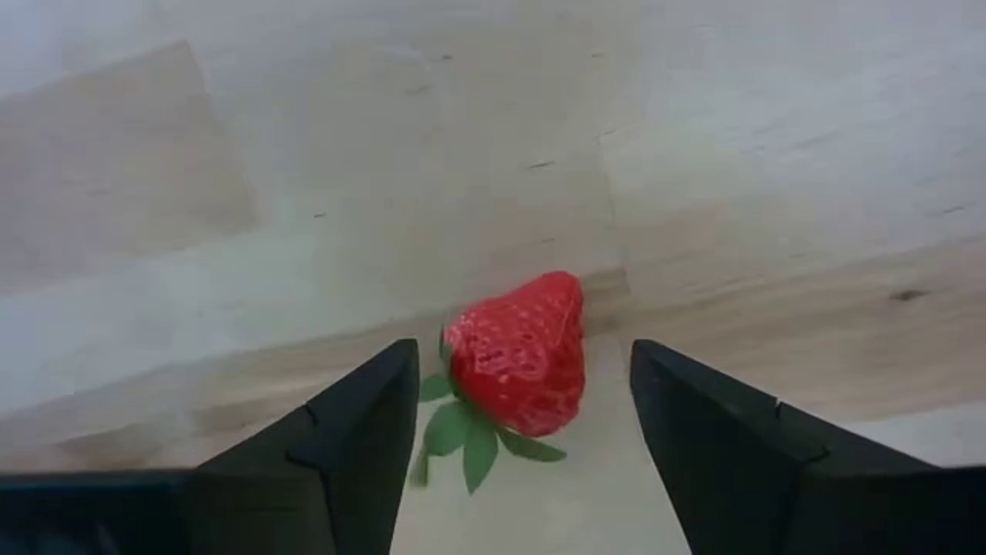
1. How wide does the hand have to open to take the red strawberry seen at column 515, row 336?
around 2.7cm
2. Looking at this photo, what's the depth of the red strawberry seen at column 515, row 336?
around 10.2cm
